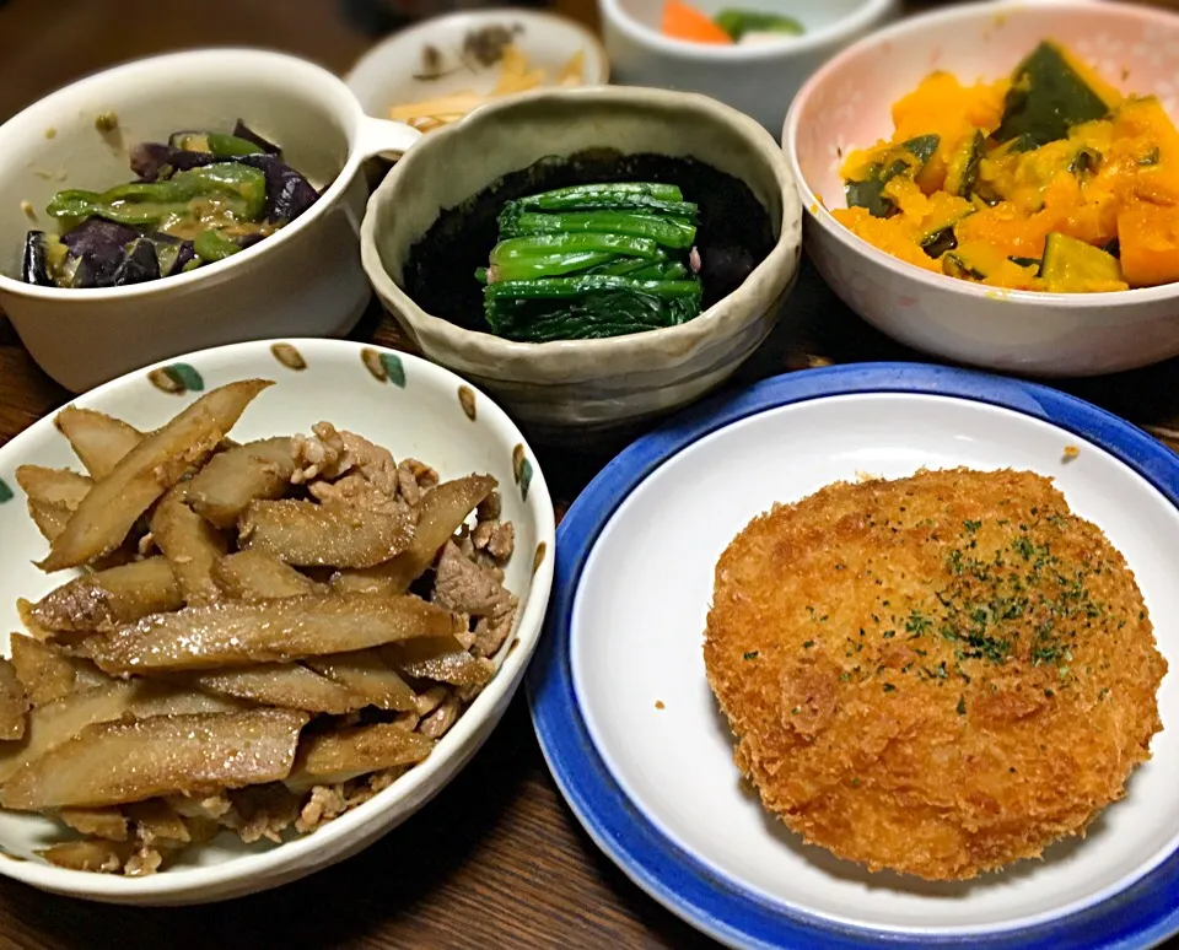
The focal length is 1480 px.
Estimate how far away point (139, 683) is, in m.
0.315
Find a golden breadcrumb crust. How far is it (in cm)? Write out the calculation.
Pixel: (932, 668)
Endpoints: (708, 627), (1157, 712)
Size in pixels = √((1157 − 708)² + (712 − 627)²) = 457 px
True size ≈ 10.2 cm
Distance = focal length × true size ÷ size in pixels = 1480 × 10.2 ÷ 457 = 33.0 cm
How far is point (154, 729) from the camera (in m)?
0.305
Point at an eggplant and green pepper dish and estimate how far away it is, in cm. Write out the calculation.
Pixel: (170, 211)
Endpoints: (22, 268), (292, 169)
Size in pixels = √((292 − 22)² + (268 − 169)²) = 288 px
True size ≈ 8.2 cm
Distance = focal length × true size ÷ size in pixels = 1480 × 8.2 ÷ 288 = 42.1 cm
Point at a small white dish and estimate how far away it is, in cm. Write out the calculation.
Pixel: (459, 57)
Endpoints: (344, 79), (595, 37)
Size in pixels = √((595 − 344)² + (79 − 37)²) = 254 px
True size ≈ 9.1 cm
Distance = focal length × true size ÷ size in pixels = 1480 × 9.1 ÷ 254 = 53.0 cm
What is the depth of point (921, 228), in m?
0.412
